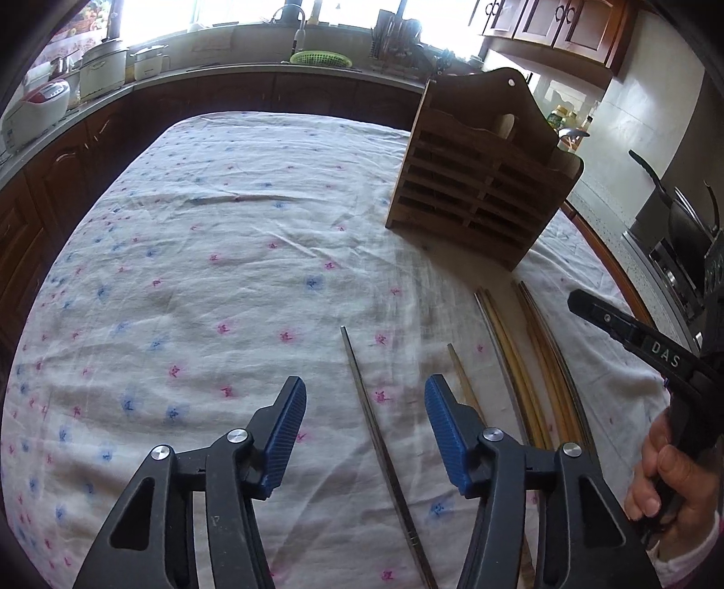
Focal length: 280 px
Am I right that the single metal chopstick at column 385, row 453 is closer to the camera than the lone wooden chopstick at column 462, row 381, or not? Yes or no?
Yes
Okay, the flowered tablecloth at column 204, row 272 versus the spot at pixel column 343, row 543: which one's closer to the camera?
spot at pixel column 343, row 543
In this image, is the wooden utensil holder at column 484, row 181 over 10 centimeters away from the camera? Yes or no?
Yes
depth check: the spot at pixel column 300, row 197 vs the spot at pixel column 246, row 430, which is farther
spot at pixel column 300, row 197
